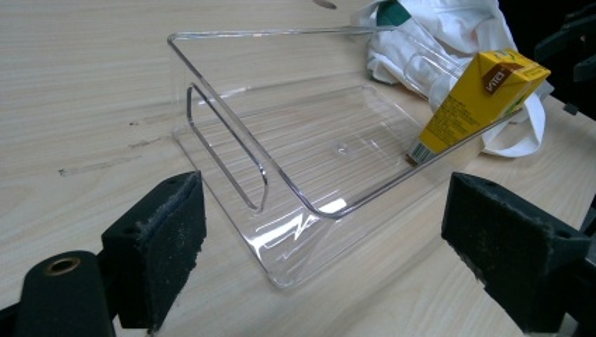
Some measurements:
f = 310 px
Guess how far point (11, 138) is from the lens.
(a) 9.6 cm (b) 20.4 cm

b

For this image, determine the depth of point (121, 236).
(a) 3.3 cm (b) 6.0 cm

b

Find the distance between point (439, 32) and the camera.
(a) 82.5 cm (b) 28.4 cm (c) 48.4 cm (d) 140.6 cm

c

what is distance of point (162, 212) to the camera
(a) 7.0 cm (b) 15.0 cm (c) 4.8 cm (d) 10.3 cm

a

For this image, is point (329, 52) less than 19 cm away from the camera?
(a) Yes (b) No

b

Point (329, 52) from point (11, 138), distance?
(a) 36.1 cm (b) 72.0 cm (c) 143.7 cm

a

